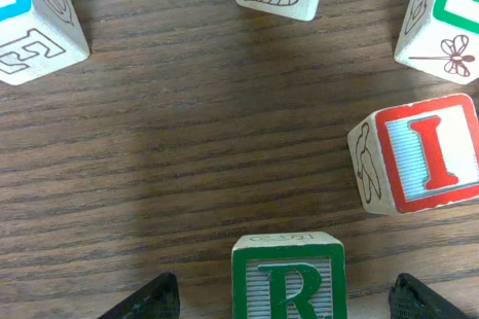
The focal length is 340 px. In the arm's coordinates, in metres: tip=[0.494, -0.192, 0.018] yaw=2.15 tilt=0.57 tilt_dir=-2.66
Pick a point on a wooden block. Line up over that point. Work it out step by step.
Wooden block: pixel (468, 26)
Spot straight below the gripper: (278, 293)
Offset right in the picture: about 0.053 m
Offset up in the picture: about 0.078 m
Picture right, in the arm's axes = (cos(yaw), sin(yaw)) = (cos(2.15), sin(2.15)) = (-0.547, 0.837)
Picture up, in the arm's axes = (-sin(yaw), cos(yaw)) = (-0.837, -0.547)
Move = offset right * picture right + offset up * picture up = 0.053 * (-0.547, 0.837) + 0.078 * (-0.837, -0.547) = (-0.094, 0.002) m
Target = tip + move = (0.494, -0.192) + (-0.094, 0.002) = (0.400, -0.190) m
Length of the move = sqrt((-0.094)^2 + 0.002^2) = 0.094 m
Lined up already (within 0.02 m)? 0.094 >= 0.02, so no
